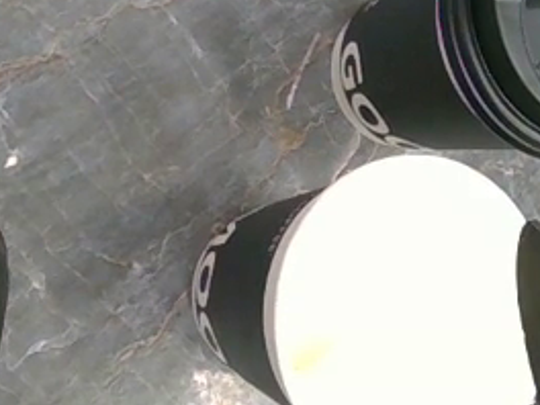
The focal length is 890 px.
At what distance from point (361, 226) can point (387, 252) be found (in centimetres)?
1.1

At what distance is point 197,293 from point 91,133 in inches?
2.75

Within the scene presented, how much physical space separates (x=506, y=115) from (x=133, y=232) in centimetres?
14.1

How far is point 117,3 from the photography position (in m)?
0.326

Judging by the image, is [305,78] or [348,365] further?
[305,78]

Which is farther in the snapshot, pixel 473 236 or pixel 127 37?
pixel 127 37

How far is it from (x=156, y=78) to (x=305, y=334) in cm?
13.8

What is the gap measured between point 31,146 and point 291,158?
0.331 feet

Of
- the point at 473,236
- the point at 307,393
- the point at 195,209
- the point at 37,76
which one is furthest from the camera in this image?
the point at 195,209

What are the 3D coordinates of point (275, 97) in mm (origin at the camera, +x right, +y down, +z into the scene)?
(2, -42, 350)

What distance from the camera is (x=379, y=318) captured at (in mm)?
239

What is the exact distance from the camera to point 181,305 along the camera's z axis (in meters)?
0.332

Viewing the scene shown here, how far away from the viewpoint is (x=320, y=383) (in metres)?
0.232

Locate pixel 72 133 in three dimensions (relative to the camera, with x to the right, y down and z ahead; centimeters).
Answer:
(-7.1, -2.5, 31.7)

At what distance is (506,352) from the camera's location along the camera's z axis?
0.835 ft

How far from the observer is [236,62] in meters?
0.344

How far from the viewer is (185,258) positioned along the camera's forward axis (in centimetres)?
33.3

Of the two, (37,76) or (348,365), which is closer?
(348,365)

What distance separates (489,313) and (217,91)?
141 millimetres

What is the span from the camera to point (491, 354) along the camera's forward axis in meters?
0.253

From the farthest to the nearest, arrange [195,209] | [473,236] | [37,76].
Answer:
1. [195,209]
2. [37,76]
3. [473,236]

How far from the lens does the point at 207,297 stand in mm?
310

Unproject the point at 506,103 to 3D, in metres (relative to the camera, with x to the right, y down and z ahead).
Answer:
(0.070, -0.030, 0.260)
